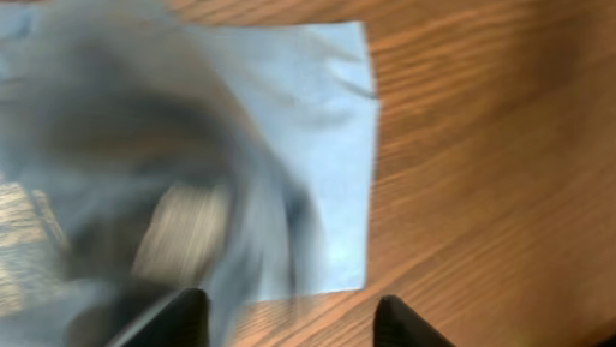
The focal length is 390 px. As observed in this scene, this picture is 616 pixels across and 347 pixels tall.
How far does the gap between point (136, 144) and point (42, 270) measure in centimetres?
9.1

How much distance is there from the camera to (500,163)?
0.30m

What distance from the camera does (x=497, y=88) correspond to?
28.4 centimetres

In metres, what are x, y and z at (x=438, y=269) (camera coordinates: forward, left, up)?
(0.313, -0.103, -0.076)

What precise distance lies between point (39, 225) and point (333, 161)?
0.18 m

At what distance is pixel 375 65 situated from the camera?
0.25 meters

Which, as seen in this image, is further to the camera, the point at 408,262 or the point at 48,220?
the point at 408,262

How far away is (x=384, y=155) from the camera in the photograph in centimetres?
26.9

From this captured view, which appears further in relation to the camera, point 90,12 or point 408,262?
point 408,262

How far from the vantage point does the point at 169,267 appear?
0.771ft

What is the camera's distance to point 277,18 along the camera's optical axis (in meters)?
0.22

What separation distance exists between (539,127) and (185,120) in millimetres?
264

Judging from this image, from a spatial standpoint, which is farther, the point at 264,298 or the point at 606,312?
the point at 606,312

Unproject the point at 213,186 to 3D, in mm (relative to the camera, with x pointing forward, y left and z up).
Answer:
(231, 57, -8)

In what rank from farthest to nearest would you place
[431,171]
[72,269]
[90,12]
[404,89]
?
[431,171] > [404,89] > [72,269] > [90,12]

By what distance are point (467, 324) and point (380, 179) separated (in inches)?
6.65

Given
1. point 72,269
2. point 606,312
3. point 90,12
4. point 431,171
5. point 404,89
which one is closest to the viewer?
point 90,12

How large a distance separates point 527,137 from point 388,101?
12.7cm

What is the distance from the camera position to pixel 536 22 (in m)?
0.28

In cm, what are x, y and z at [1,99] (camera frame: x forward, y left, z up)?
(18.8, 15.3, 3.7)

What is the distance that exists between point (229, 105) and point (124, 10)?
7.2cm

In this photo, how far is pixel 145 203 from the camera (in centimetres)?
22.1

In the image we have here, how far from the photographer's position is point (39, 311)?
0.723ft
